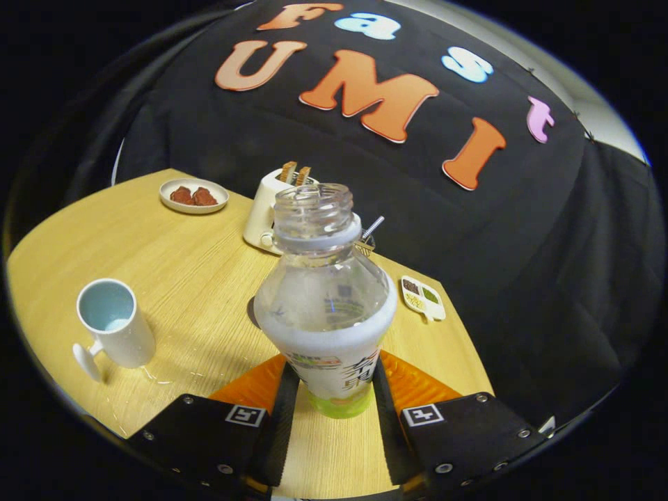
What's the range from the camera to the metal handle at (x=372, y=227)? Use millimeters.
583
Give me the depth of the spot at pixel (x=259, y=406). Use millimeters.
75
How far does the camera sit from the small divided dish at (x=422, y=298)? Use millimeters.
563
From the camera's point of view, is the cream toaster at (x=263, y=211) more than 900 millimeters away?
No
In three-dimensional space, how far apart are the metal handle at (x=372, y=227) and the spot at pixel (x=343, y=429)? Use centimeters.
51.1
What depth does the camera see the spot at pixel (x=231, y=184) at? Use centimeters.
70.1
